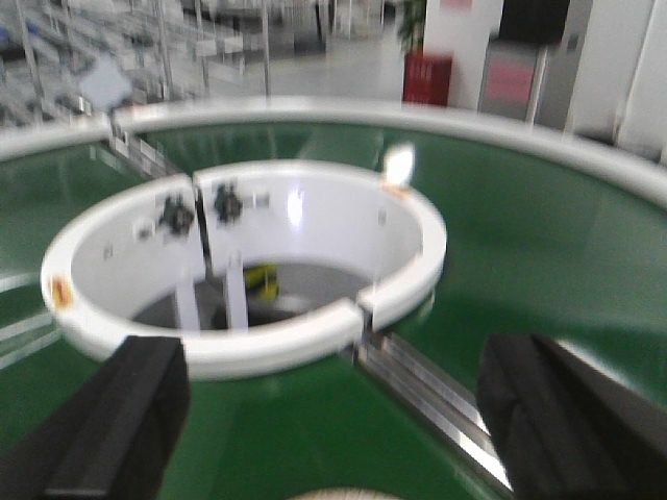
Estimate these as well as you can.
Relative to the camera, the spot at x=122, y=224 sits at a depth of 928mm.
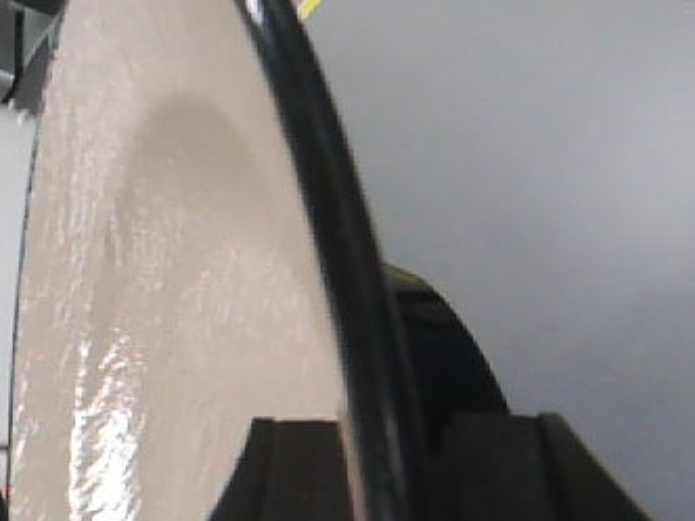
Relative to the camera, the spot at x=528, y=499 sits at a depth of 95mm.
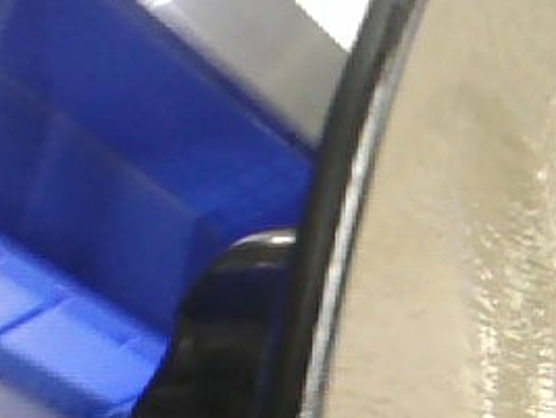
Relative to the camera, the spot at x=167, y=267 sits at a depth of 1032mm.
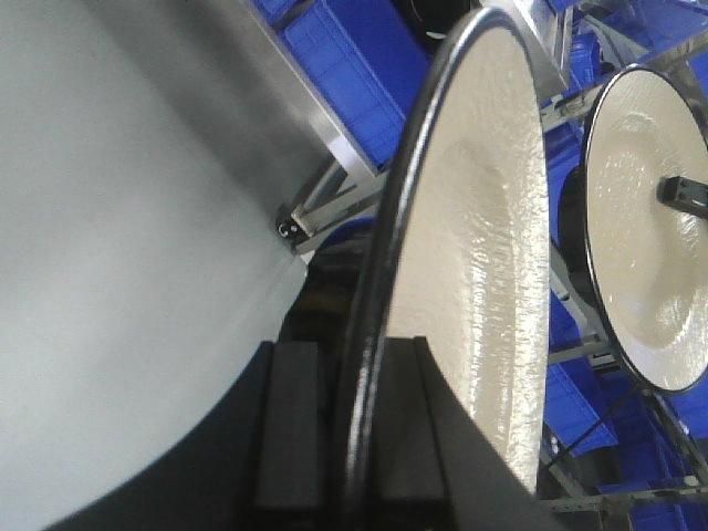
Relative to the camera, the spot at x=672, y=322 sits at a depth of 449mm.
